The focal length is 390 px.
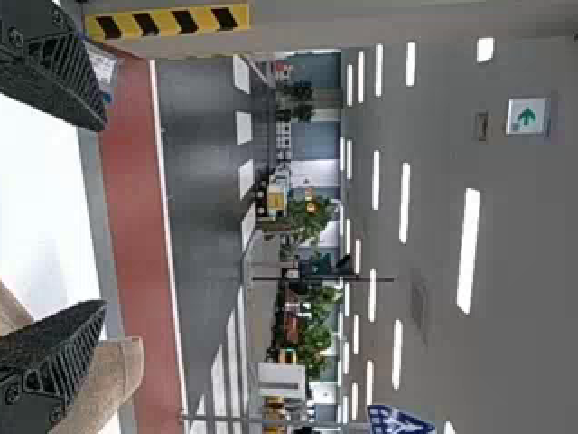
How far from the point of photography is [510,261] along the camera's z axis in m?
3.308

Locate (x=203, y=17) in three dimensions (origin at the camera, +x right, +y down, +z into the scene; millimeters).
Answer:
(-399, -927, 1773)

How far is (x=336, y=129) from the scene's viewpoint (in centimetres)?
1470.3

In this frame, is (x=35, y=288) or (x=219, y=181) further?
(x=219, y=181)

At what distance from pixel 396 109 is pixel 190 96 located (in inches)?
166.74

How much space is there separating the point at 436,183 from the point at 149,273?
372.4 centimetres

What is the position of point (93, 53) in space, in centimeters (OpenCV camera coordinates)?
(-87.9, -73.5, 167.2)

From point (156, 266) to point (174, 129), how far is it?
118.4 centimetres

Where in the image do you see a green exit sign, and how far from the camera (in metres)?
(528, 116), 2.716 metres

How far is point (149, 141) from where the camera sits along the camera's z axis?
2631mm

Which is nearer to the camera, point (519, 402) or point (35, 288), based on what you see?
point (35, 288)

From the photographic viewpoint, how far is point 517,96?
314.5 cm

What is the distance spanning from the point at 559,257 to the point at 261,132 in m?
8.052

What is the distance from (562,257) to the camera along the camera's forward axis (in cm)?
267.4

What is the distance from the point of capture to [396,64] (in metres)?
6.811

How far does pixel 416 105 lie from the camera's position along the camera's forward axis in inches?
227.35

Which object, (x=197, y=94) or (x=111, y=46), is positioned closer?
(x=111, y=46)

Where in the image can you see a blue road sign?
(401, 420)

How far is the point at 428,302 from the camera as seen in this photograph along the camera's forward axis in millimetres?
5338
